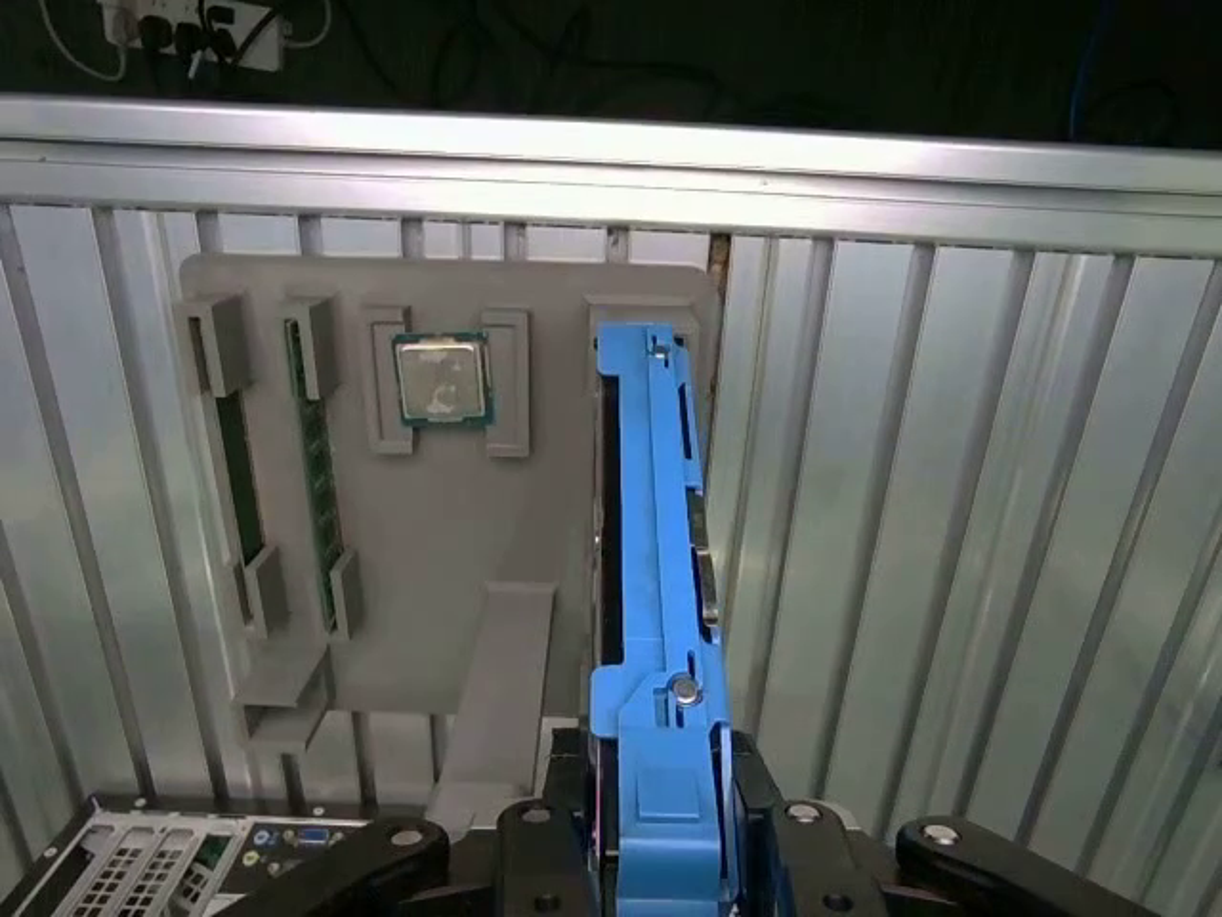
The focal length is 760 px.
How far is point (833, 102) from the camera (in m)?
1.003
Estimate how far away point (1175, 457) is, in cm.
32.9
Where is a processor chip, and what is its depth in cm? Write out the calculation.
Position in the image: (443, 367)
Endpoints: (441, 335), (443, 423)
Apparent size = sqrt((443 - 441)^2 + (423 - 335)^2) = 88 px
Actual size ≈ 3.5 cm
Depth = focal length * actual size / apparent size = 760 * 3.5 / 88 = 30.2 cm
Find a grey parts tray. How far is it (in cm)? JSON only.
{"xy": [379, 533], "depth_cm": 33.3}
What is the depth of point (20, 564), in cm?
34.8
